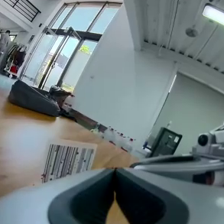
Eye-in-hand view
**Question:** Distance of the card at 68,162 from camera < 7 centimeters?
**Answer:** No

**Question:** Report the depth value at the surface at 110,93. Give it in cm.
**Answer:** About 292.8 centimeters

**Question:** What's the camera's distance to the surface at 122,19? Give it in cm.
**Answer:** About 298.8 centimeters

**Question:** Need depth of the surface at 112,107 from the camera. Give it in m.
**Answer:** About 2.895 meters

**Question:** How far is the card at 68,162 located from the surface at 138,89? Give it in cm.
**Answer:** About 278.4 centimeters

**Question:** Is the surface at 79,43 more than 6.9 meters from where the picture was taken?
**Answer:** No

